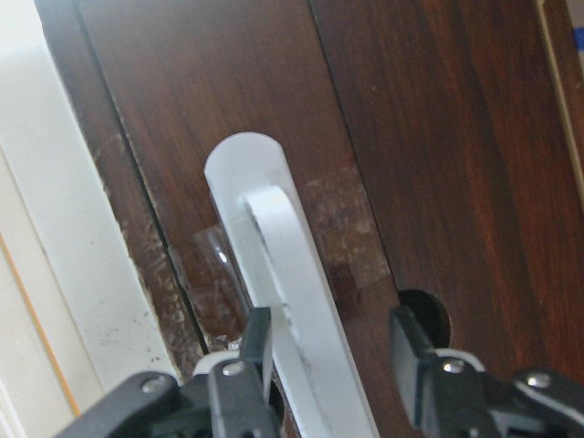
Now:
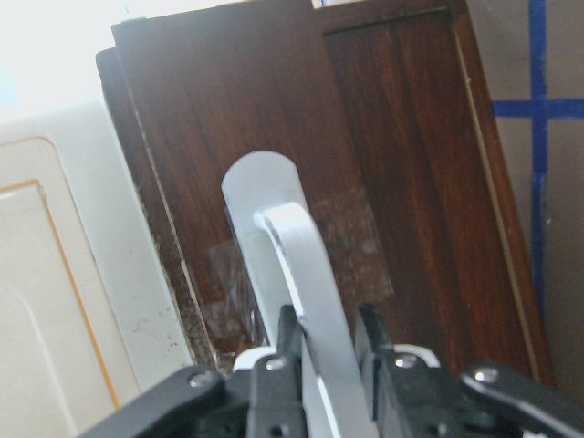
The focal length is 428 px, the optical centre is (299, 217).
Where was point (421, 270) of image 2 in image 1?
[477, 259]
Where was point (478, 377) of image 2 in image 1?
on the gripper
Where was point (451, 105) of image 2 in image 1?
[518, 36]
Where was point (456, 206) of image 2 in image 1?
[525, 174]
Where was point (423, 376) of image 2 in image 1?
on the gripper
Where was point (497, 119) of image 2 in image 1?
[581, 53]
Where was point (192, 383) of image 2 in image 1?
on the gripper
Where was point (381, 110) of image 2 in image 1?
[423, 46]
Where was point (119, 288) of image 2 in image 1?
[80, 290]
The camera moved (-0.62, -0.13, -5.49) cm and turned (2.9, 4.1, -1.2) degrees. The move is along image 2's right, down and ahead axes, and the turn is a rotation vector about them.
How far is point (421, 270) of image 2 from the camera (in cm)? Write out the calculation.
Match in image 1: (477, 259)
Lens distortion: small
Without the rotation = (477, 259) rotated by (-2.9, -4.1, 1.2) degrees = (442, 283)
Shift in x = 442 - 421 = 21 px
Pixels from centre = 442 - 299 = 143 px
Depth = (focal length · move right - pixels from centre · move ahead) / shift = (428 · (-0.62) - 143 · (-5.49)) / 21 = (-265.36 - (-785.07)) / 21 = 519.71 / 21 = 24.7 cm
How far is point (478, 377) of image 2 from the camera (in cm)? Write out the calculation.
Match in image 1: it moves with the camera, so can't triangulate
Depth by eye ≈ 10.2 cm
